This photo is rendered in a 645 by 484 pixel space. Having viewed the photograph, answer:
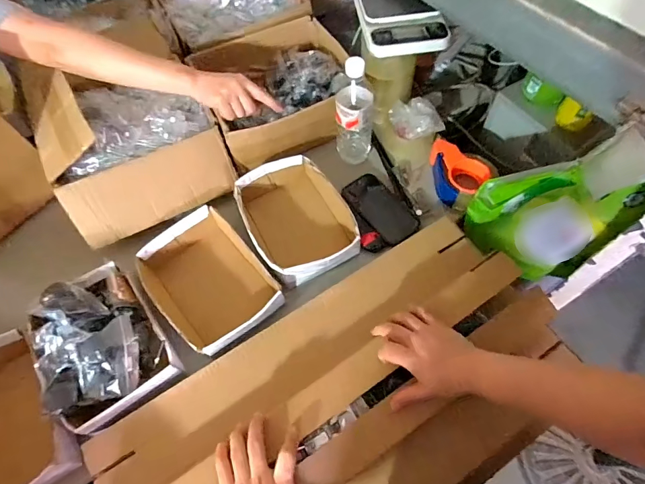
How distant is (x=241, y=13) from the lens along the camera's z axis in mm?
975

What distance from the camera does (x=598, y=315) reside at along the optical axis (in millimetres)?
1178

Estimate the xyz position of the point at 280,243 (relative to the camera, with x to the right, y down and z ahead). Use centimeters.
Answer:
(-8.8, 0.3, 81.2)

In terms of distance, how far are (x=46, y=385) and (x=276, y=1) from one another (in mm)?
958

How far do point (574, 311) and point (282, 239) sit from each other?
3.582ft

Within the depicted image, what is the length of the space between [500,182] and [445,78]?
452mm

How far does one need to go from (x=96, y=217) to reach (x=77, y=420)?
1.103 feet

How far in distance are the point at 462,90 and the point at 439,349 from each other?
71.0 centimetres

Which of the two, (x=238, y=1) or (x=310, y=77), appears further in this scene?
(x=238, y=1)

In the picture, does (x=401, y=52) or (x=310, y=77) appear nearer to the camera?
(x=401, y=52)

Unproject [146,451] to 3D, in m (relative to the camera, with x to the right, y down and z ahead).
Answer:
(-0.250, 0.298, 0.547)

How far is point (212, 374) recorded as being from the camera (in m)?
0.584

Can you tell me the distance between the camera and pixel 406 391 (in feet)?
1.595

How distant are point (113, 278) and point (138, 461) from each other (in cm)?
28.1

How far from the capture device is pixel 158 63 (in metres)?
0.741

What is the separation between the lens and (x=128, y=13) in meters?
1.022

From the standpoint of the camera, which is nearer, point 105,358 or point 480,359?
point 480,359

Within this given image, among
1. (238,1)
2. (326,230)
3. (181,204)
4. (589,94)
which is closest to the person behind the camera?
(589,94)

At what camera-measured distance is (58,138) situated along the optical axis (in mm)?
694

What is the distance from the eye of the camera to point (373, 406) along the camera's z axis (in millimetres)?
500

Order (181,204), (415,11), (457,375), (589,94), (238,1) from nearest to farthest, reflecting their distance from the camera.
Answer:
(457,375) < (589,94) < (415,11) < (181,204) < (238,1)

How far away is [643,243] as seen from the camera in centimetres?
55.1

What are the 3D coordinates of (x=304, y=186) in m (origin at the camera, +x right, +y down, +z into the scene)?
(-0.037, -0.115, 0.799)
